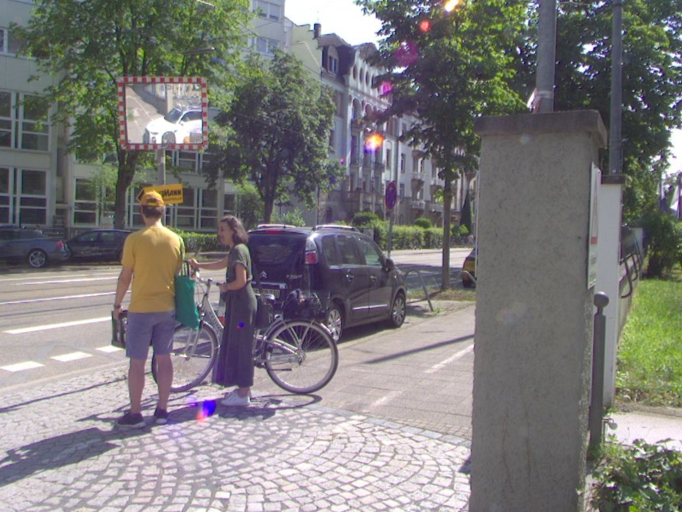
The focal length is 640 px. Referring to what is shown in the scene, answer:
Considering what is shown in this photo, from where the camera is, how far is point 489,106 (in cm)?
1666

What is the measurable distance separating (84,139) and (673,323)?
28.1m

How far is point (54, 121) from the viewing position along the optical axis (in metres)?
31.9

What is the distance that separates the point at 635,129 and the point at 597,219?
26.7 m

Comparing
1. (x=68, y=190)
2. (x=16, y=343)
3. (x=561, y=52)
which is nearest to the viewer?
(x=561, y=52)

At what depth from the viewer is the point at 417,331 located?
34.4ft

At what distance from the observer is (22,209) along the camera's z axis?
31.4m

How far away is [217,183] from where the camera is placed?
145 feet

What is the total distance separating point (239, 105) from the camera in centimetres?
3617

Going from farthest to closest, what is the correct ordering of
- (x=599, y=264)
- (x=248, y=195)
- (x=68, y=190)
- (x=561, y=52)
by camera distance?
(x=248, y=195) → (x=68, y=190) → (x=561, y=52) → (x=599, y=264)

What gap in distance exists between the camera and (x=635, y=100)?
27341 mm

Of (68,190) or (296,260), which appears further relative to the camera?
(68,190)

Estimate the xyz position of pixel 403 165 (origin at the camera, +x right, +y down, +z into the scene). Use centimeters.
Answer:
(759, -1071, 7887)

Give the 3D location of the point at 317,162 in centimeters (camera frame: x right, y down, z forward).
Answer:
(-149, -545, 3839)

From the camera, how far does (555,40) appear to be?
298 cm

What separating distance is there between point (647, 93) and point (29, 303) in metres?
29.7

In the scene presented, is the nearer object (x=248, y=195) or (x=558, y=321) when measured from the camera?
(x=558, y=321)

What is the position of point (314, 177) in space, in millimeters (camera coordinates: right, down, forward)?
(-1818, -5007, 41878)

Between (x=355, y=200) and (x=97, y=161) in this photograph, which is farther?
(x=355, y=200)

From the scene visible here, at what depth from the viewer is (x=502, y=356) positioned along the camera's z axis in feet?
27.5

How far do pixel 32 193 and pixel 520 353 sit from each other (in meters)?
29.7

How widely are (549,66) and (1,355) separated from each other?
22.9 ft

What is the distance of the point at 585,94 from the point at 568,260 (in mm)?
25939
